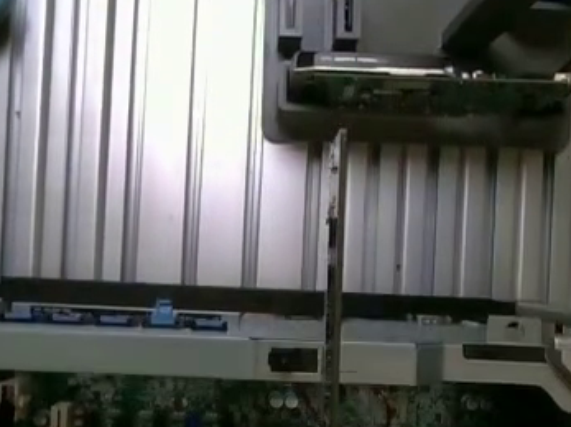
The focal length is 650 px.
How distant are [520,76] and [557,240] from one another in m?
0.131

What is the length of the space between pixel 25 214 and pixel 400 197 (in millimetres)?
244

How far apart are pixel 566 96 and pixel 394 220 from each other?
4.96 inches

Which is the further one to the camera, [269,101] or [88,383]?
[269,101]

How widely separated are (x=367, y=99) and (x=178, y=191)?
0.437 feet

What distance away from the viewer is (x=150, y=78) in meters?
0.430

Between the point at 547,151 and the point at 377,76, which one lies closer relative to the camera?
the point at 377,76

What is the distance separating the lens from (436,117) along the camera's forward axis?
424mm

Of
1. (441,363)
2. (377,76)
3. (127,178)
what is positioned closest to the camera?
(441,363)

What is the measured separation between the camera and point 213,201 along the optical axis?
1.391 feet

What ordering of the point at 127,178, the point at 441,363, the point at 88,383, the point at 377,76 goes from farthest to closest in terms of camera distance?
the point at 127,178 → the point at 88,383 → the point at 377,76 → the point at 441,363

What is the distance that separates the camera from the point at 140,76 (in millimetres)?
429

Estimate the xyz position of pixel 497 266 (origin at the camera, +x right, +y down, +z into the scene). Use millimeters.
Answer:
(141, 36, 430)

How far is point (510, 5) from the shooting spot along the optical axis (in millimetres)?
357

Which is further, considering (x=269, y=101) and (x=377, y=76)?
(x=269, y=101)

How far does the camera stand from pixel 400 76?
0.359m

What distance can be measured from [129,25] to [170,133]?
76mm

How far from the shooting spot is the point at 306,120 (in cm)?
40.9

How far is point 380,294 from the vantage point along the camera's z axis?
1.360 feet

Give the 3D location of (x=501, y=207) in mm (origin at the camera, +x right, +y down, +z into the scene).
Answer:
(143, -3, 435)

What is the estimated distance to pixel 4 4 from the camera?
15.59 inches

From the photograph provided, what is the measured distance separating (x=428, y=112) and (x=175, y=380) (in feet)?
0.758

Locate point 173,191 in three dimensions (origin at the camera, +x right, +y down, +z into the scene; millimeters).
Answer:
(-73, -14, 423)
